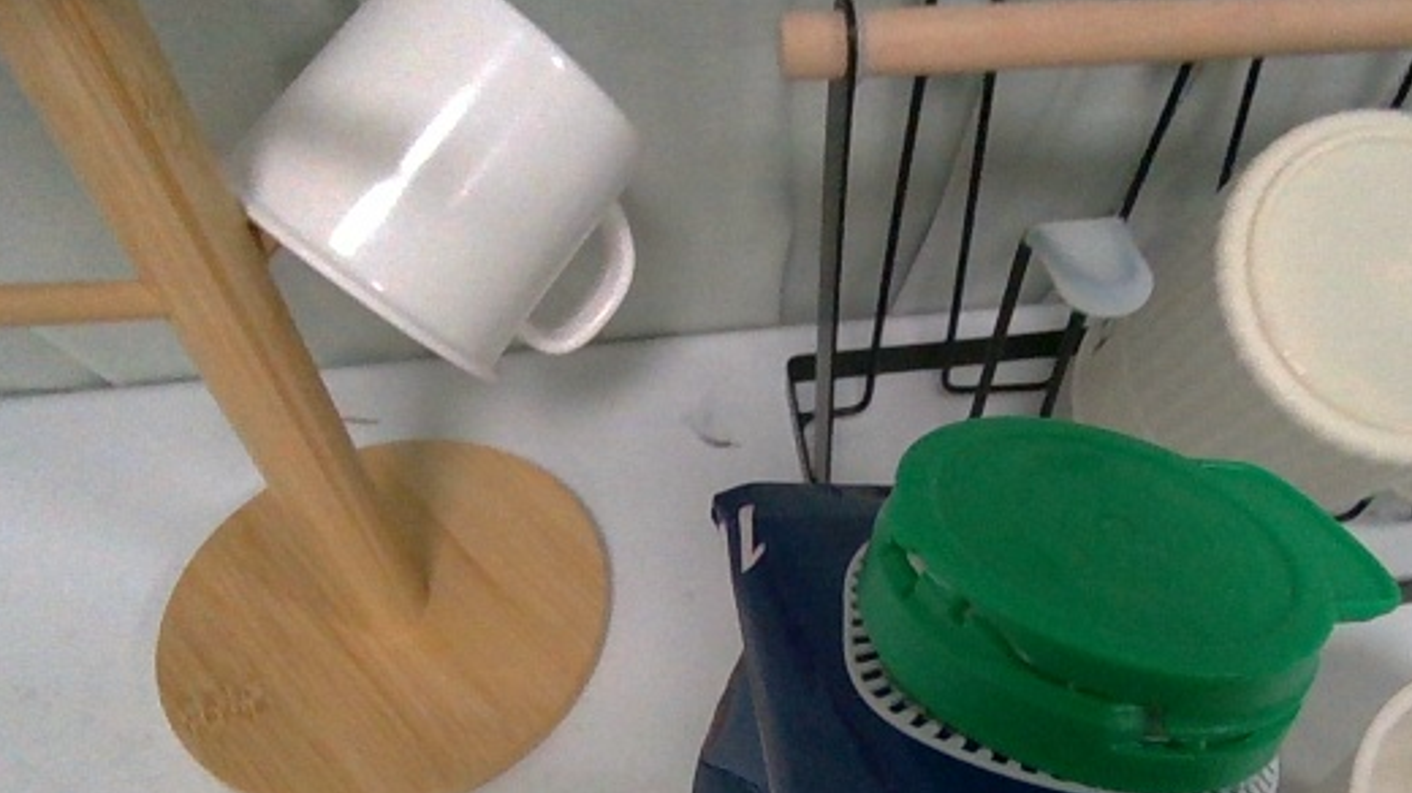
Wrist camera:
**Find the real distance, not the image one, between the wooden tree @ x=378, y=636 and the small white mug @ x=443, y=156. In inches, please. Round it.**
around 6 in

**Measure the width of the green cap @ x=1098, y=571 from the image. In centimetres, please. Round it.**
around 3 cm

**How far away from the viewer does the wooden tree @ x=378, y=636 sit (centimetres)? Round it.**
around 31 cm

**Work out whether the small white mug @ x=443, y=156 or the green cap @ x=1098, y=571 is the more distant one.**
the small white mug

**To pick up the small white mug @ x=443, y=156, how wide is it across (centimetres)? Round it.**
around 9 cm

